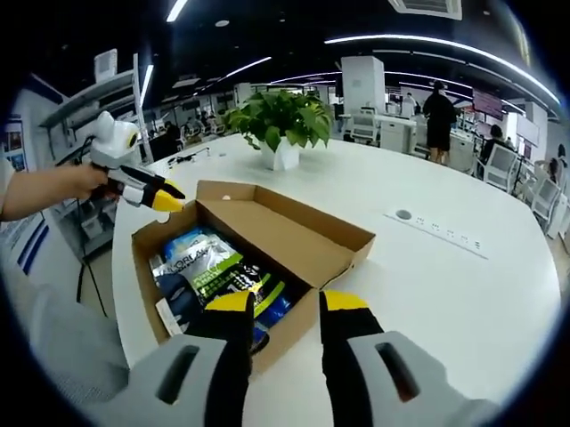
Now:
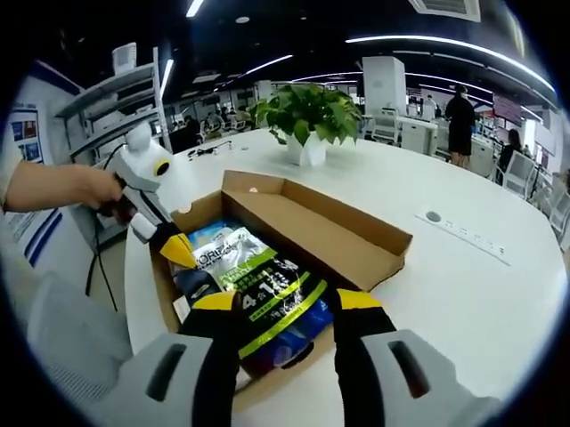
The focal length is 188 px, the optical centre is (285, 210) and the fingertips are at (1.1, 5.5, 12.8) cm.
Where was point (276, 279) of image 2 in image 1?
[241, 281]
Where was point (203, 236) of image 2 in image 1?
[182, 243]
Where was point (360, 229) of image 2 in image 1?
[325, 230]
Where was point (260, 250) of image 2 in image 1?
[228, 254]
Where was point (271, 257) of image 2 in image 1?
[237, 261]
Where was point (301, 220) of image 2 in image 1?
[268, 225]
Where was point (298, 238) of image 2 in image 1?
[261, 243]
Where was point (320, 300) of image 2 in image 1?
[280, 298]
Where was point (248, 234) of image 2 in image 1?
[218, 240]
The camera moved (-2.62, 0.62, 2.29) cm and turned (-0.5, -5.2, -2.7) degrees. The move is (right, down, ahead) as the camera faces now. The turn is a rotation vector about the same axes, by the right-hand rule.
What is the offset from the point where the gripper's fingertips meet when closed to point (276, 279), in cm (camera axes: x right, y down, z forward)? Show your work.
Match in image 1: (241, 281)
Lens distortion: too large to triangulate
Depth by eye ≈ 18.0 cm
Right of the camera ≈ -0.9 cm
Down from the camera ≈ 7.0 cm
Offset = (right, down, depth) - fingertips = (-0.9, 7.0, 18.0) - (1.1, 5.5, 12.8) = (-2.0, 1.5, 5.2) cm
Between the fingers? no
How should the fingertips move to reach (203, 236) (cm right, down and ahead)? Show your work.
Match in image 1: (182, 243)
Lens distortion: too large to triangulate
Depth by eye ≈ 31.3 cm
Right of the camera ≈ -14.7 cm
Down from the camera ≈ 4.6 cm
Offset = (right, down, depth) - fingertips = (-14.7, 4.6, 31.3) - (1.1, 5.5, 12.8) = (-15.8, -0.9, 18.5) cm
Between the fingers? no
